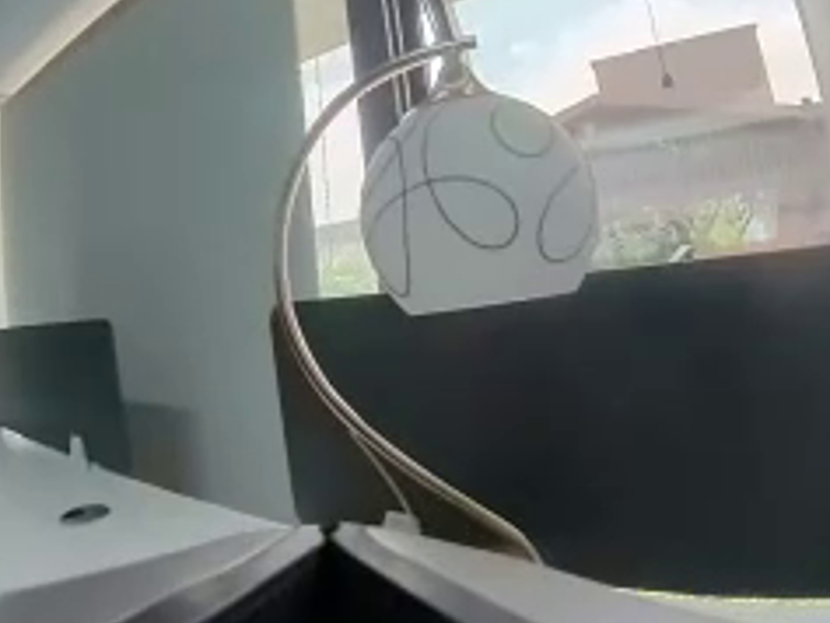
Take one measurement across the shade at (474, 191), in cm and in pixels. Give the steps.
True span ≈ 11.3 cm
Opposite edges: (362, 205), (591, 177)
Span in pixels = √((591 - 362)² + (205 - 177)²) = 231 px
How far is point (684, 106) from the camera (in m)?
0.68
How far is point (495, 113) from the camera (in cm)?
24.3
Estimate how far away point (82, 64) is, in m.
1.14
